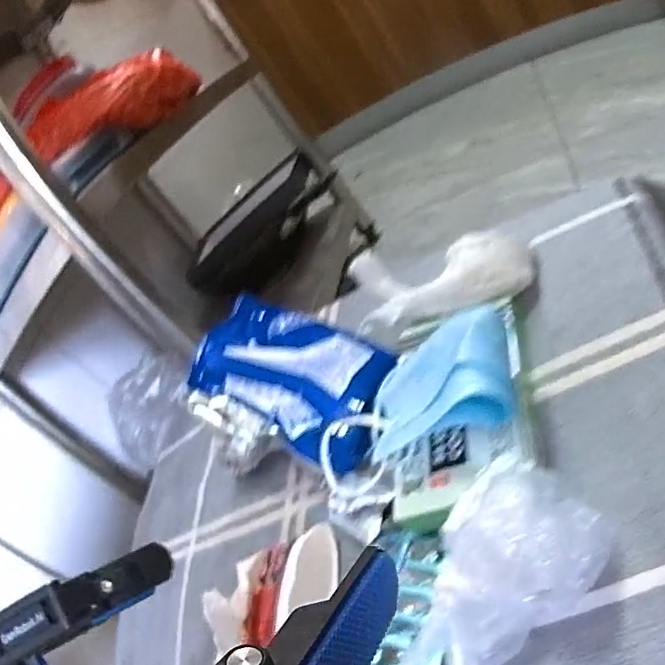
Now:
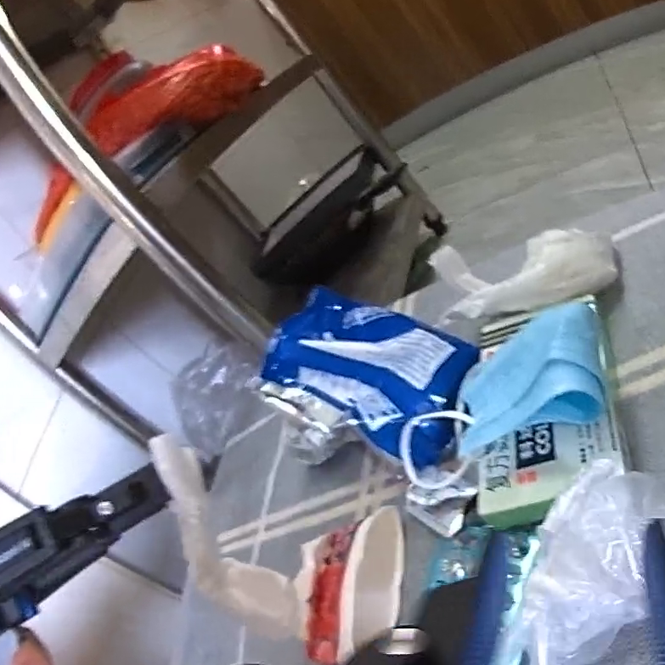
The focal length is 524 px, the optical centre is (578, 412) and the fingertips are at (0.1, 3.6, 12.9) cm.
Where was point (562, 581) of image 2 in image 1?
[470, 581]
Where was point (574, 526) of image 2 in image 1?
[475, 524]
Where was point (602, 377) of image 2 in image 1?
[513, 379]
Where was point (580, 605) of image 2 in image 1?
[489, 604]
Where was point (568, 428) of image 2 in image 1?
[480, 431]
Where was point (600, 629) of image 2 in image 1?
[510, 628]
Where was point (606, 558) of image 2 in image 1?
[509, 554]
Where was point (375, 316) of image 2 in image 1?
[298, 323]
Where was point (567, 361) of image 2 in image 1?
[474, 364]
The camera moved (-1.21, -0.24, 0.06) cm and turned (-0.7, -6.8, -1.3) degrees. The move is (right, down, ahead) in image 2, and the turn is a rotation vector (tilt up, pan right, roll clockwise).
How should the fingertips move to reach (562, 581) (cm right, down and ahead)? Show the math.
Match in image 1: (470, 581)
Lens distortion: too large to triangulate
Estimated depth: about 18.1 cm
Right of the camera: about -0.6 cm
Down from the camera: about 6.1 cm
From the fingertips = (right, down, depth) - fingertips = (-0.6, 6.1, 18.1) - (0.1, 3.6, 12.9) = (-0.7, 2.5, 5.2) cm
If I closed now, would that point be between the fingertips? no
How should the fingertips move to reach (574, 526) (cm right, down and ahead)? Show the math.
Match in image 1: (475, 524)
Lens distortion: too large to triangulate
Estimated depth: about 18.2 cm
Right of the camera = (x - centre x) * depth / focal length = (574 - 578) * 18.2 / 524 = -0.1 cm
Down from the camera = (y - centre y) * depth / focal length = (526 - 412) * 18.2 / 524 = 4.0 cm
From the fingertips = (right, down, depth) - fingertips = (-0.1, 4.0, 18.2) - (0.1, 3.6, 12.9) = (-0.2, 0.4, 5.3) cm
If I closed now, would that point be between the fingertips? no
